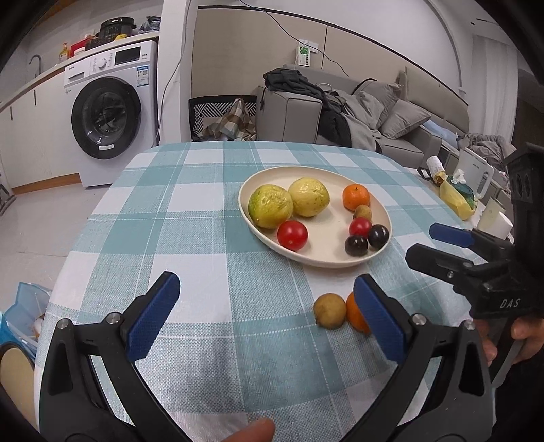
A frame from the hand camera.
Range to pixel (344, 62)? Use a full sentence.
Seen from the camera, pixel (344, 62) lies at a depth of 1.305 metres.
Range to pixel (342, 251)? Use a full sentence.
Seen from the camera, pixel (342, 251) lies at a depth of 0.218 metres.
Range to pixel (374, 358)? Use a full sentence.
Seen from the camera, pixel (374, 358) lies at a depth of 0.124 metres.
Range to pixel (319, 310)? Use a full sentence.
Seen from the camera, pixel (319, 310) lies at a depth of 0.144 metres.
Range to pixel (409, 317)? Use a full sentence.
Seen from the camera, pixel (409, 317) lies at a depth of 0.064 metres.
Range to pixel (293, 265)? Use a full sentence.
Seen from the camera, pixel (293, 265) lies at a depth of 0.203 metres.
